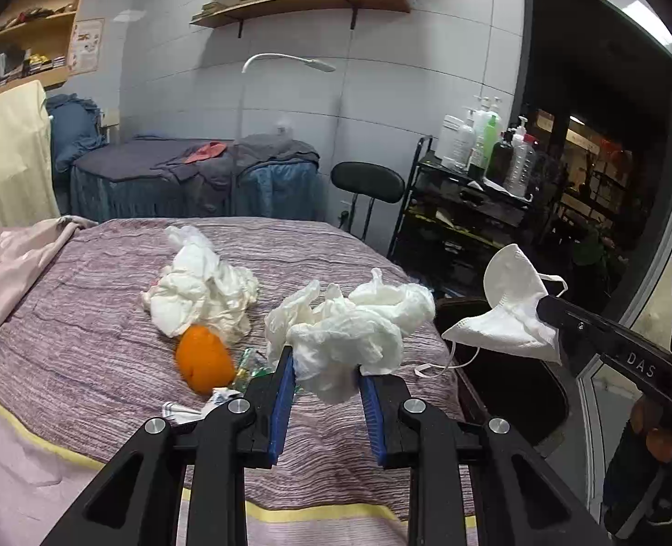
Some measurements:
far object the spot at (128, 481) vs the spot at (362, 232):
spot at (362, 232)
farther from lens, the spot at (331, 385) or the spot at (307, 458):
spot at (307, 458)
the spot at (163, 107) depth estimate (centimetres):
155.8
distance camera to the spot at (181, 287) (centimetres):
26.9
